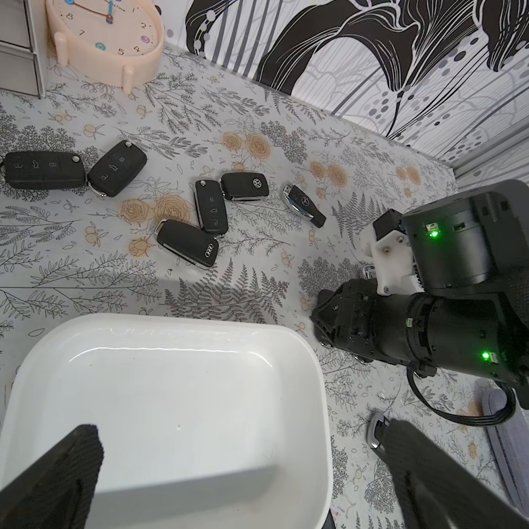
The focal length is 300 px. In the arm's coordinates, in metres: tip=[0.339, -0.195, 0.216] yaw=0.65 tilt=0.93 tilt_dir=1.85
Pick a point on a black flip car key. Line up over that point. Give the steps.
Black flip car key: at (207, 188)
Where the gripper would land: (138, 407)
Error right in the picture: about 0.051 m
Error up in the picture: about 0.222 m
Picture right, in the arm's axes = (cos(yaw), sin(yaw)) = (cos(0.65), sin(0.65)) = (0.796, 0.605)
Picture up, in the arm's axes = (-sin(yaw), cos(yaw)) = (-0.605, 0.796)
Move = error right * picture right + error up * picture up = 0.051 * (0.796, 0.605) + 0.222 * (-0.605, 0.796) = (-0.094, 0.208) m
Target = tip + move = (0.339, -0.195) + (-0.094, 0.208) = (0.245, 0.013) m
Distance to move = sqrt((-0.094)^2 + 0.208^2) = 0.228 m
Already lined up (within 0.02 m)? 0.228 >= 0.02, so no
